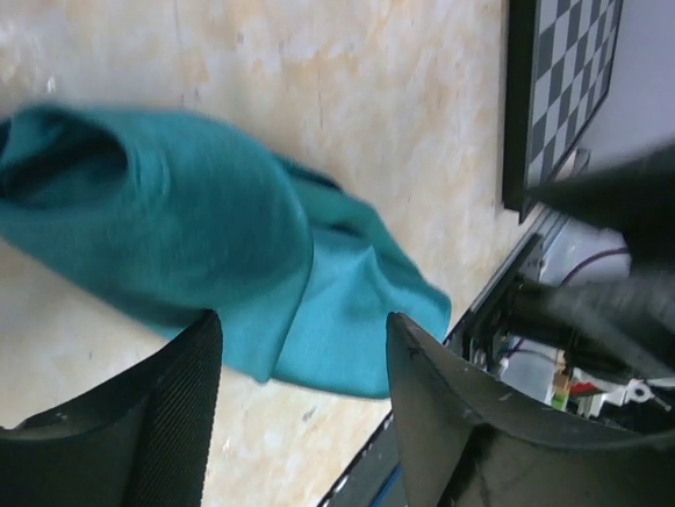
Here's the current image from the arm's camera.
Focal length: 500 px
Prompt: Hey, which is nearer the camera, pixel (581,361) or pixel (29,180)?
Response: Pixel (29,180).

Prompt: Does pixel (608,375) appear closer to the camera than pixel (295,438) in this picture? Reply YES or NO.
Response: NO.

Prompt: So how far away from us is pixel (126,394) in this picture in meters? A rough figure will do.
Response: 0.08 m.

Prompt: Looking at this photo, what's the depth of pixel (64,180) in meters? A rough figure will do.
Response: 0.13 m.

